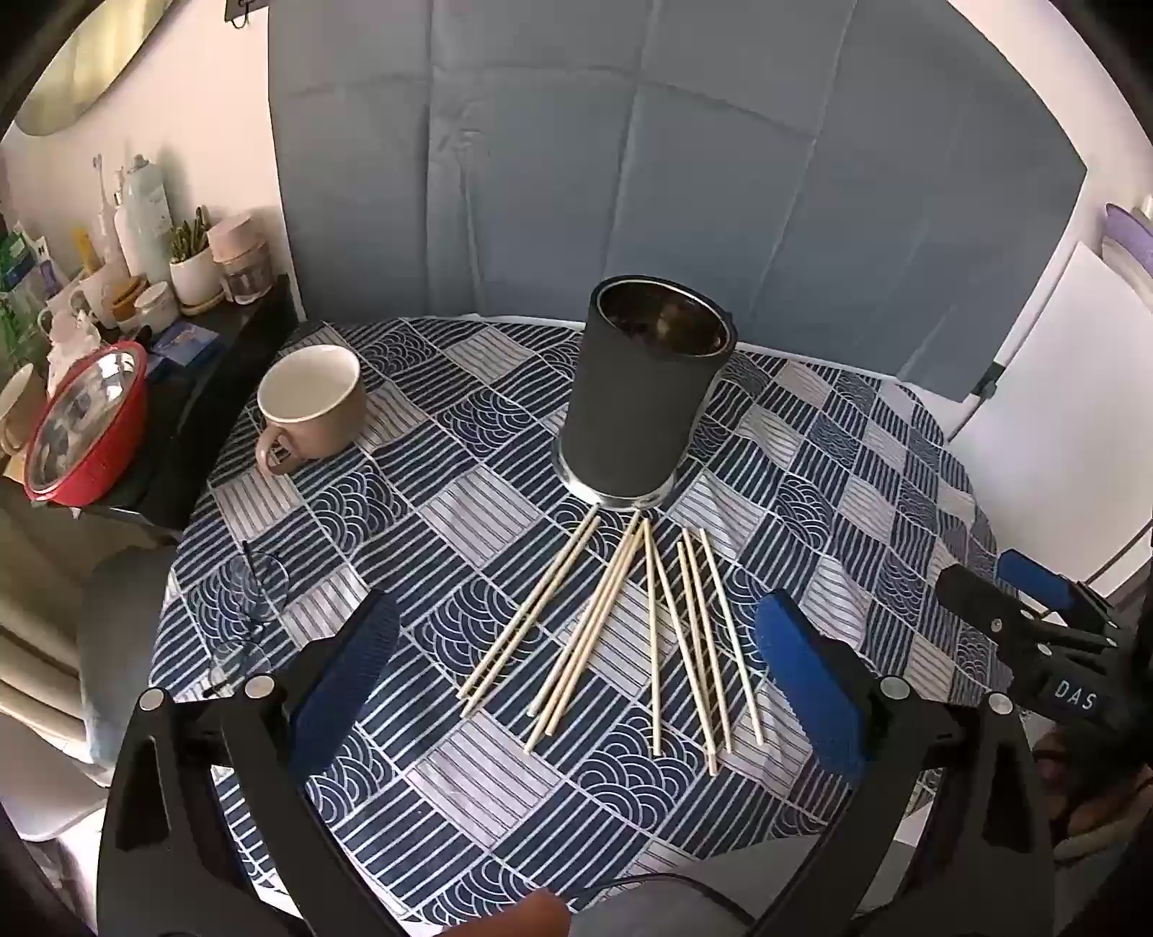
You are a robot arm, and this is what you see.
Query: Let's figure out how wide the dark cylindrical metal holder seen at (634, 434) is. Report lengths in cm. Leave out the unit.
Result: 9.6
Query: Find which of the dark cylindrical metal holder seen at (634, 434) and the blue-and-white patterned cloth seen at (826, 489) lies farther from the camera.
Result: blue-and-white patterned cloth
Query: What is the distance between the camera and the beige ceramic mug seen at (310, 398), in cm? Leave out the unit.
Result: 35.3
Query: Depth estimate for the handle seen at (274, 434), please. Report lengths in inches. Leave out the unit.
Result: 11.7
